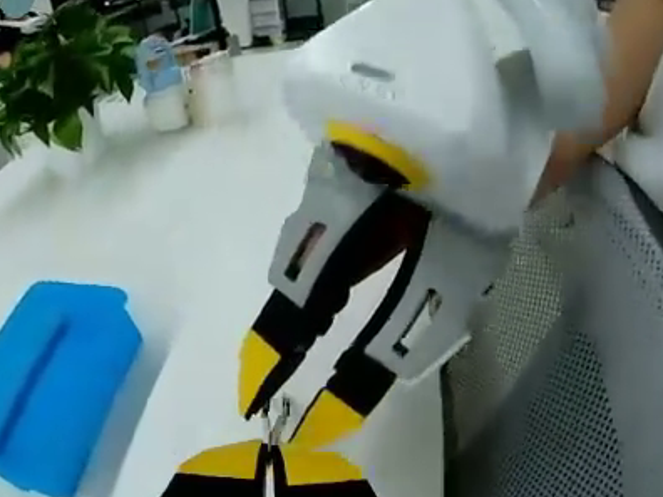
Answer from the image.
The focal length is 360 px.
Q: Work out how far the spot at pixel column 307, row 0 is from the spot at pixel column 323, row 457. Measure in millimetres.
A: 6445mm
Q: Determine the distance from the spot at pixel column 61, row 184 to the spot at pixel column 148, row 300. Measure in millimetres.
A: 445mm
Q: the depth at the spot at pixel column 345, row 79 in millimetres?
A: 65mm
